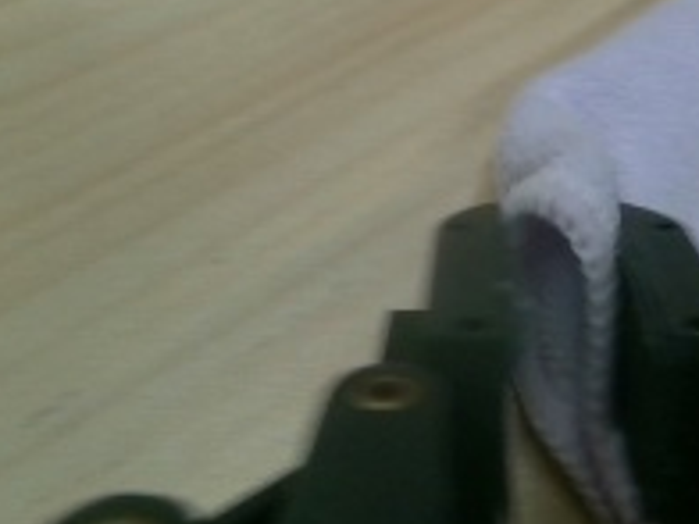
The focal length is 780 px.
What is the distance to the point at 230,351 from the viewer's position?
0.121m

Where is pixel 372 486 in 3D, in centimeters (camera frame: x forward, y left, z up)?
(6.2, -0.2, -1.7)

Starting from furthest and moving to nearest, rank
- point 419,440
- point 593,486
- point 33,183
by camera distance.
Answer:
point 33,183
point 593,486
point 419,440

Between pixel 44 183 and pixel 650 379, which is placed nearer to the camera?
pixel 650 379

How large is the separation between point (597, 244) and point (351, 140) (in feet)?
0.187

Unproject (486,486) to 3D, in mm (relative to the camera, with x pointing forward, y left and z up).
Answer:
(75, -14, -22)

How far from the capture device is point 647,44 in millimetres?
136

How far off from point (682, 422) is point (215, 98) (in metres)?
0.095

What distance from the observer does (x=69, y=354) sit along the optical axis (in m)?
0.120

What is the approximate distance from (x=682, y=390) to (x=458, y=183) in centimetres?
6.9

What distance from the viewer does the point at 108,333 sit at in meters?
0.121

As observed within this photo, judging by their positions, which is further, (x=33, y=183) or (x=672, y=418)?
(x=33, y=183)

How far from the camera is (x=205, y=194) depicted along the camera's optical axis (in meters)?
0.130

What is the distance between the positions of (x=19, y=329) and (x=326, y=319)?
4.3 centimetres

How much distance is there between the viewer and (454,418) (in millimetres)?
72

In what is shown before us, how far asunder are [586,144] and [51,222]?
83 millimetres

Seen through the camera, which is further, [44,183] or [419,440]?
[44,183]

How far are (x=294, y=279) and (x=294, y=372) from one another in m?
0.015

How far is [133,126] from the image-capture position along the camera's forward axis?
0.439 feet

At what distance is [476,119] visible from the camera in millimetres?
138

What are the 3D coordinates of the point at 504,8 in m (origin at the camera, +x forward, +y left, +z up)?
(0.148, -0.031, 0.050)

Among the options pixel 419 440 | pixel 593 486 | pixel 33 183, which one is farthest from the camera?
pixel 33 183

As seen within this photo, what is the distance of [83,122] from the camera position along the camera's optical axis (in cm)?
13.3
